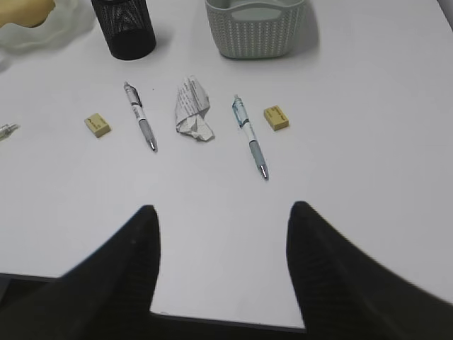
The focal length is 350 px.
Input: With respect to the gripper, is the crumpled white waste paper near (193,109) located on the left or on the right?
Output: It's left for the crumpled white waste paper near (193,109).
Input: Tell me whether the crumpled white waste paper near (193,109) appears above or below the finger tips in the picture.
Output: The crumpled white waste paper near (193,109) appears above the finger tips in the picture.
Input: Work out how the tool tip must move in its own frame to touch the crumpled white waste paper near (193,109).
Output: Measured from the fingertips in the gripper's own frame, the crumpled white waste paper near (193,109) lies 1.3 inches left, 2.2 inches down and 13.0 inches forward.
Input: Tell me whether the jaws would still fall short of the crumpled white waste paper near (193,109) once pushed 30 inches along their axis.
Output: no
